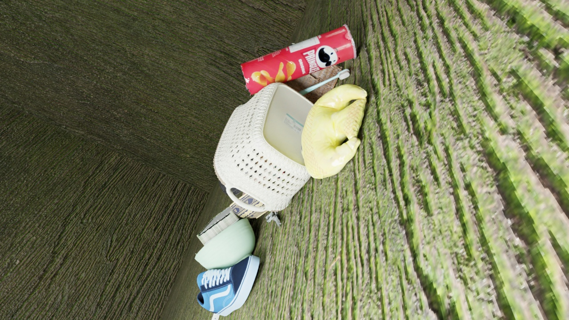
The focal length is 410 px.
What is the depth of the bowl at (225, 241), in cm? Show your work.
Opposite edges: (196, 260), (251, 225)
True size: about 15.0 cm
Size in pixels = sqrt((251 - 196)^2 + (260 - 225)^2) = 65 px
Distance from the camera = focal length * true size / size in pixels = 410 * 15.0 / 65 = 94.6 cm
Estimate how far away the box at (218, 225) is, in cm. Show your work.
Opposite edges: (198, 239), (234, 212)
True size: about 11.8 cm
Size in pixels = sqrt((234 - 198)^2 + (239 - 212)^2) = 45 px
Distance from the camera = focal length * true size / size in pixels = 410 * 11.8 / 45 = 107.5 cm
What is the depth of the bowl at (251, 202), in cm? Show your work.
Opposite edges: (233, 200), (259, 217)
True size: about 7.4 cm
Size in pixels = sqrt((259 - 233)^2 + (217 - 200)^2) = 31 px
Distance from the camera = focal length * true size / size in pixels = 410 * 7.4 / 31 = 97.9 cm
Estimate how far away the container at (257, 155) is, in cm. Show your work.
Opposite edges: (274, 82), (274, 211)
True size: about 25.5 cm
Size in pixels = 211 - 82 = 129 px
Distance from the camera = focal length * true size / size in pixels = 410 * 25.5 / 129 = 81.0 cm
